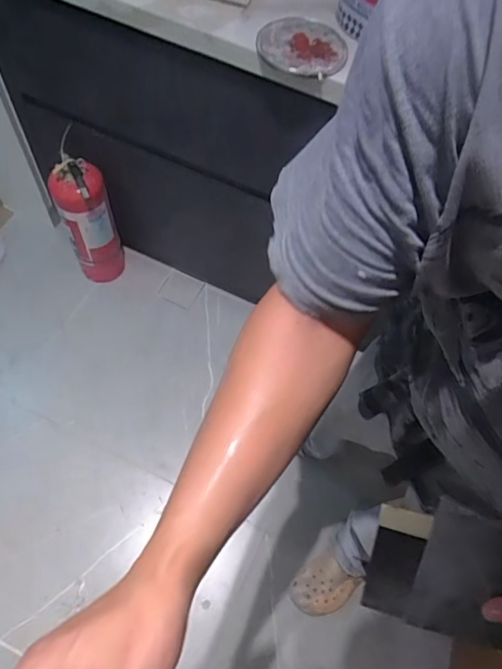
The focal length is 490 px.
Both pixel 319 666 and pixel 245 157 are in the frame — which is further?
pixel 319 666

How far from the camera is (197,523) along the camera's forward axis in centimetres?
32.6

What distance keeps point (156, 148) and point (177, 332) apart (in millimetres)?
575

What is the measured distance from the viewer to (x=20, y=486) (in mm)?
1287

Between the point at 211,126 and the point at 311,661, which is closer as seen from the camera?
the point at 211,126

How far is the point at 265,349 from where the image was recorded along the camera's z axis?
37.6cm

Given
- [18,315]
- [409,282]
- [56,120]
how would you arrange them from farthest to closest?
[18,315] > [56,120] > [409,282]

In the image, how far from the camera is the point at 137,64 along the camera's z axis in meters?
1.02

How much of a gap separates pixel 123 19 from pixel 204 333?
2.796ft

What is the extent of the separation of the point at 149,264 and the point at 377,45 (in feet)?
4.78

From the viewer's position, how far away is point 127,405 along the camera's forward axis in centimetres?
143.0

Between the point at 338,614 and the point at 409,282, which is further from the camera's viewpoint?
the point at 338,614

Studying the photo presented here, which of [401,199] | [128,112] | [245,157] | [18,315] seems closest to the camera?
[401,199]

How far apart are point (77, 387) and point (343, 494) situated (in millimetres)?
831

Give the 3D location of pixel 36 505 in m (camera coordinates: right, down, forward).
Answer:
(-0.562, 0.447, 1.275)

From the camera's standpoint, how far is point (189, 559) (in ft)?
1.03

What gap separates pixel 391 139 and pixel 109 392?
1.32m

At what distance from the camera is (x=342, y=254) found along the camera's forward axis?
12.89 inches

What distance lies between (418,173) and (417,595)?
327 mm

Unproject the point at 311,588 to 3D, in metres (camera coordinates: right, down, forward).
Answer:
(0.148, 0.627, 1.201)

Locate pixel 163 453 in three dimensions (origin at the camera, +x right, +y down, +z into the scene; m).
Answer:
(-0.242, 0.327, 1.344)

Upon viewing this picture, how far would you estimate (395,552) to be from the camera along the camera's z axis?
1.379 feet

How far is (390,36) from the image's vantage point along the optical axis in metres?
0.24
